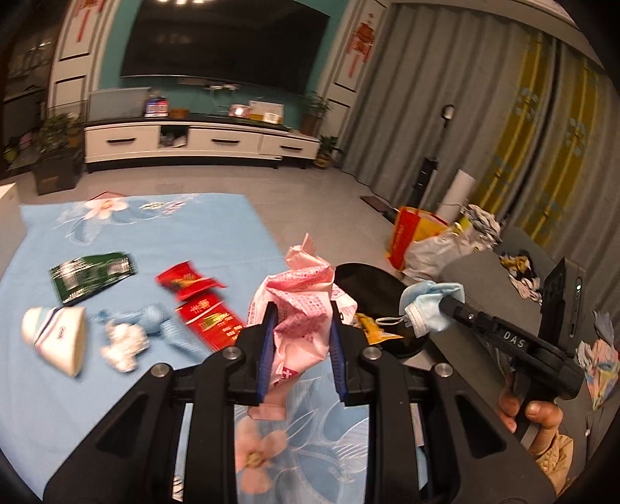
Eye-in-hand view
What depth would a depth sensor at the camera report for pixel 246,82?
About 1617 mm.
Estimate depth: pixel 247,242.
I'd estimate 439 mm.
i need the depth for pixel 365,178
Maybe 2481 mm.
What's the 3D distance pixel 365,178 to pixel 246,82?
About 1586 mm, straight-line.
